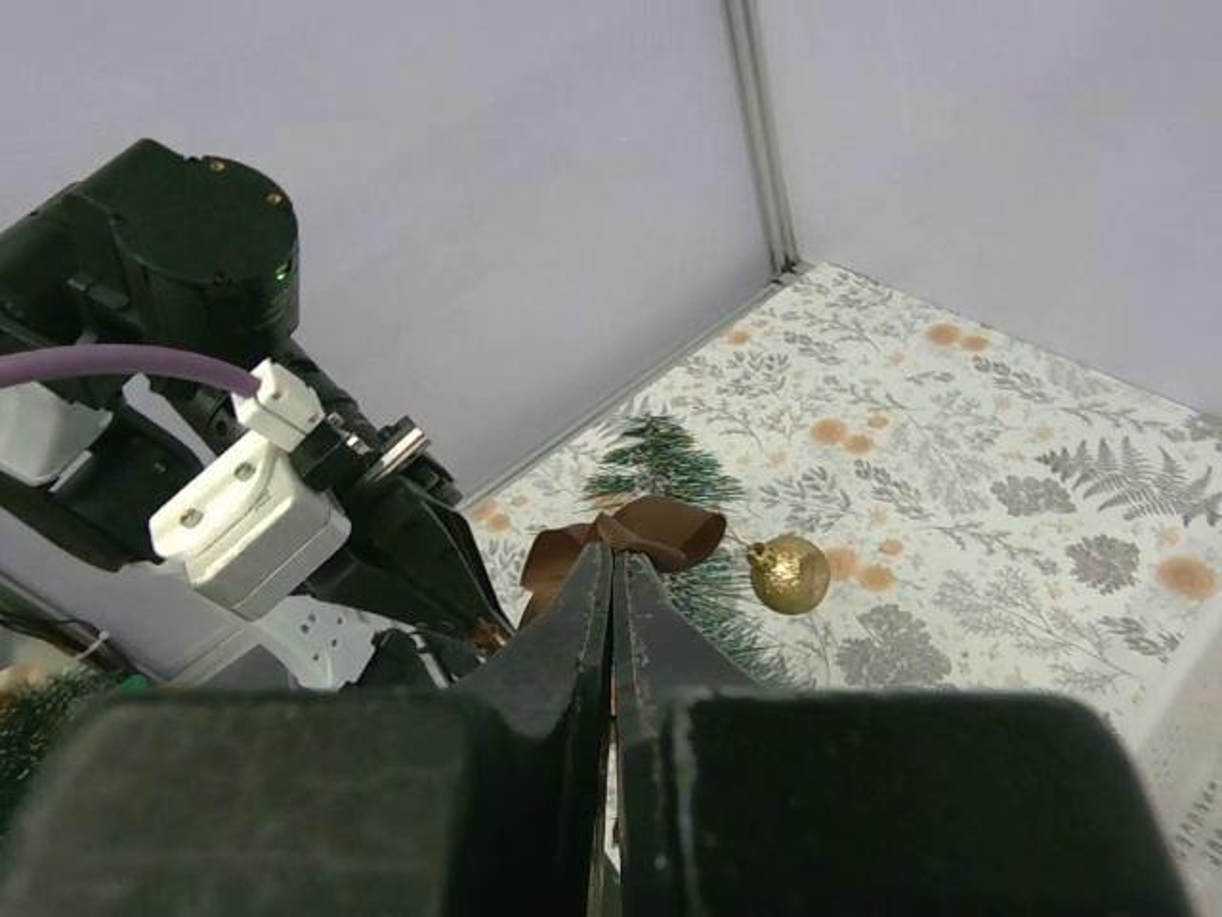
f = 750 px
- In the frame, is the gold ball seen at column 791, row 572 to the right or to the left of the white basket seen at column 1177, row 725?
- Left
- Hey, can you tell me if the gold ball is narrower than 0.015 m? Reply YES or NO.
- NO
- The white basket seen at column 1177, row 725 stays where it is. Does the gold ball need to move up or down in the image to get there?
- Down
